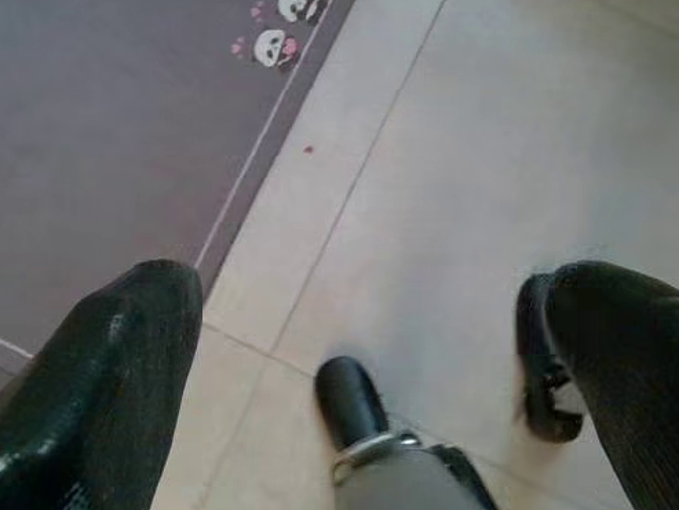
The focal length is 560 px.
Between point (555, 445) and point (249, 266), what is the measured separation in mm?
415

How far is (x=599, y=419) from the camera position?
0.086 m

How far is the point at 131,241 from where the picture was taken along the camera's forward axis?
0.647 meters

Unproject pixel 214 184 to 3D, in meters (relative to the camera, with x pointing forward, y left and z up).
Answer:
(0.654, 0.146, 0.083)

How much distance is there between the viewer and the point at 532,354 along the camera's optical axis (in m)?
0.642

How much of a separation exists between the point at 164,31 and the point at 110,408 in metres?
0.682

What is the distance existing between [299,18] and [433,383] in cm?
46.0

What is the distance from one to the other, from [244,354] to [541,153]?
0.426 meters

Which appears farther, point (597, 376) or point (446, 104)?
point (446, 104)

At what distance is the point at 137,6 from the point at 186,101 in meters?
0.129

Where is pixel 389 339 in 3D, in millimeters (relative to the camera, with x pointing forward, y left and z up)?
(658, -57, -98)

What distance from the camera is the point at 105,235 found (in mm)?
646

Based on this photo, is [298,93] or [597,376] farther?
[298,93]

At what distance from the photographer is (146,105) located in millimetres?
653

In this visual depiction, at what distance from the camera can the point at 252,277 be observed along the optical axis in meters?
0.655

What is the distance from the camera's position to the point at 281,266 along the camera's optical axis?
2.156ft

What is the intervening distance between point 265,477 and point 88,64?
522 millimetres

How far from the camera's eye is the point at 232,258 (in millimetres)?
655

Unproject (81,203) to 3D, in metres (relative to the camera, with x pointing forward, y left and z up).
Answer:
(0.646, 0.297, 0.060)

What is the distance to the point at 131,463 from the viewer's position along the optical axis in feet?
0.232
